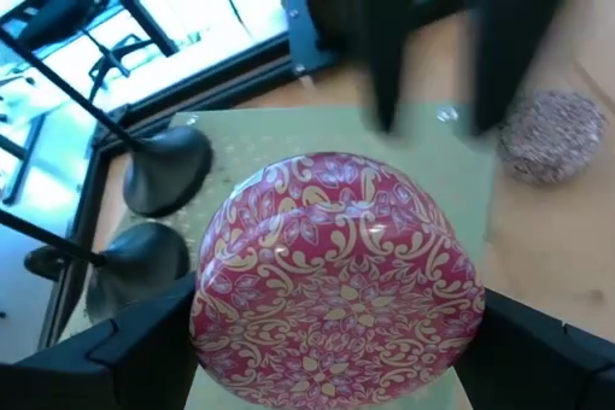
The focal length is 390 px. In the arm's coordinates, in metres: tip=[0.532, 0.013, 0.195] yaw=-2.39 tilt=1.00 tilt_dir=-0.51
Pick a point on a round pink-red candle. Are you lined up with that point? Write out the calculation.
Round pink-red candle: at (339, 268)
Spot straight below the gripper: (321, 288)
Gap right in the image ≈ 0.015 m
Gap up in the image ≈ -0.012 m, ignoring height (the point only appears above the landing spot because of the viewpoint)
Image right, in the arm's axes = (cos(yaw), sin(yaw)) = (cos(-2.39), sin(-2.39)) = (-0.731, -0.683)
Image up, in the arm's axes = (-sin(yaw), cos(yaw)) = (0.683, -0.731)
Move = gap right × image right + gap up × image up = 0.015 × (-0.731, -0.683) + (-0.012) × (0.683, -0.731) = (-0.019, -0.001) m
New position = tip + move = (0.532, 0.013) + (-0.019, -0.001) = (0.513, 0.012) m
Distance to move = √((-0.019)² + (-0.001)²) = 0.019 m
Lined up (within 0.02 m)? 0.019 < 0.02, so yes
